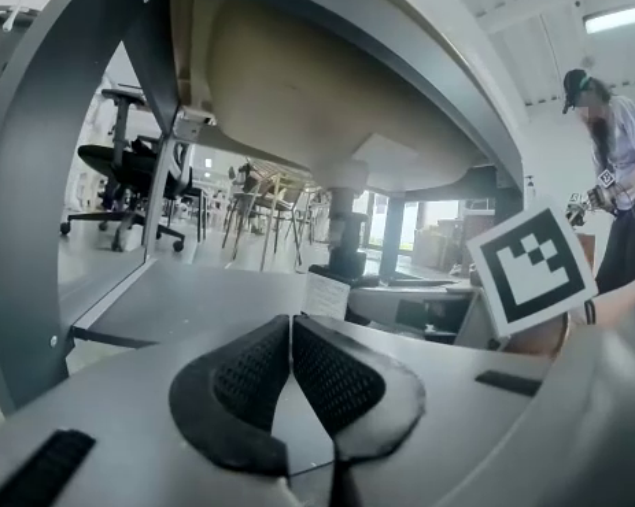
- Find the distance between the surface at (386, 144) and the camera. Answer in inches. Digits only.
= 9
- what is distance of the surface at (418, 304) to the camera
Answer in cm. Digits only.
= 15
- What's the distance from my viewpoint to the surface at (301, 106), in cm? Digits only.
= 18
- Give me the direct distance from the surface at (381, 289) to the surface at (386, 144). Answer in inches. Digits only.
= 7
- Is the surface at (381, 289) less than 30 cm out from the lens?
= Yes.
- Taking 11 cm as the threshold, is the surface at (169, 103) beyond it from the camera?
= Yes.
